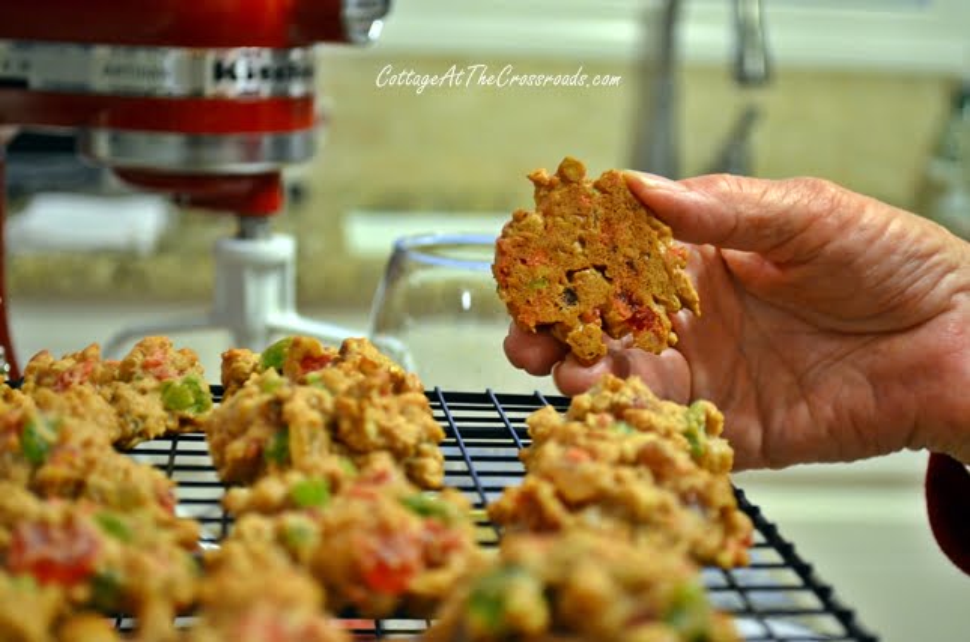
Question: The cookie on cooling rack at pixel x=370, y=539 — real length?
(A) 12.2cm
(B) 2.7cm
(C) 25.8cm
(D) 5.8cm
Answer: D

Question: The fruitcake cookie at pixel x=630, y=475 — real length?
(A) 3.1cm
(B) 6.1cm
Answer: B

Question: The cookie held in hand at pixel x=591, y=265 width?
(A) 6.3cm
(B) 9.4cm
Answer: A

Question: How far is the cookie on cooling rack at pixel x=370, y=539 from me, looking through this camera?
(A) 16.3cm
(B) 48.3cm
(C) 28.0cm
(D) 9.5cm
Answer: B

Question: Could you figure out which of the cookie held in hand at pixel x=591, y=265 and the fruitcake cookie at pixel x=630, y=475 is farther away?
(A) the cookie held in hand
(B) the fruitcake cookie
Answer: A

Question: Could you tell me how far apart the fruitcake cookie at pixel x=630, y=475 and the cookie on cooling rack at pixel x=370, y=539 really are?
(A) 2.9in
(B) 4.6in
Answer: A

